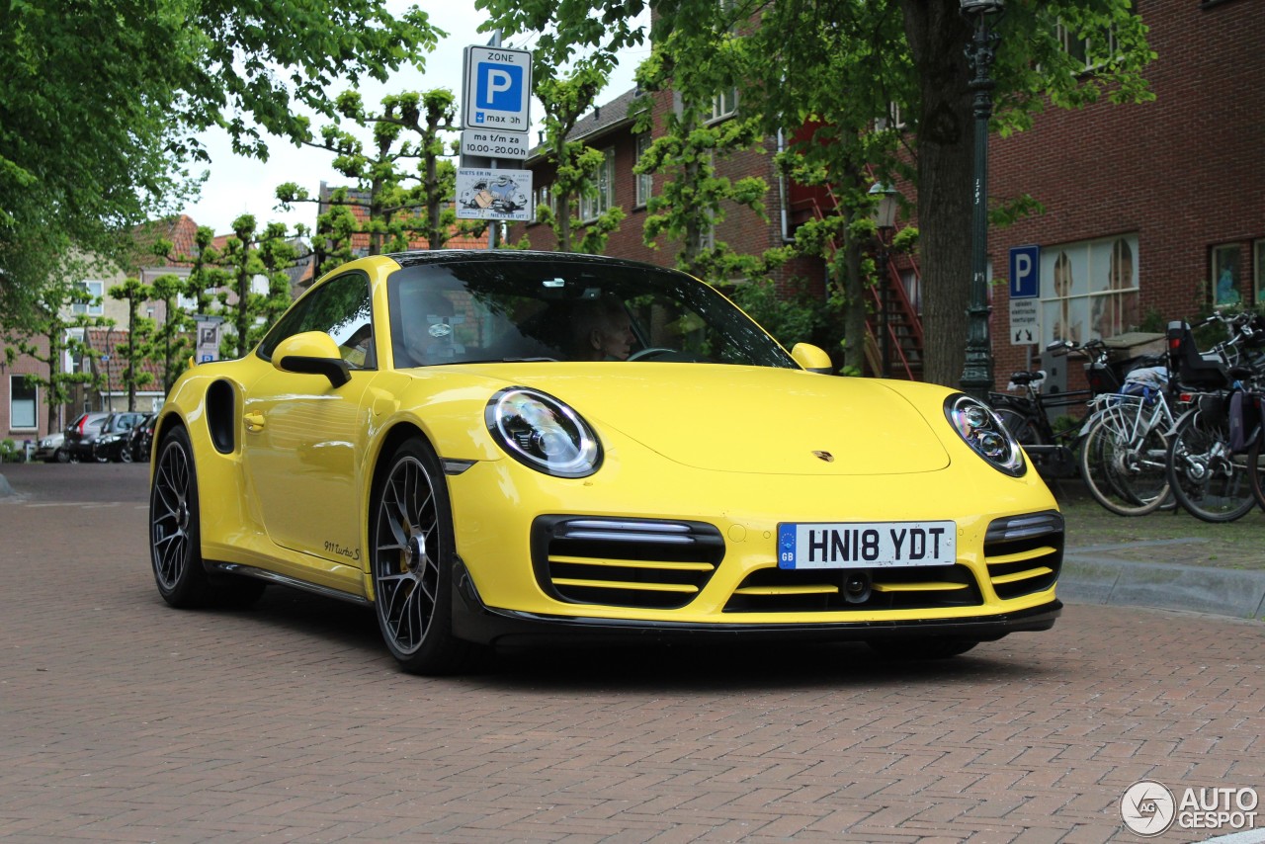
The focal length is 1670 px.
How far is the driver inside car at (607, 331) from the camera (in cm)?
604.3
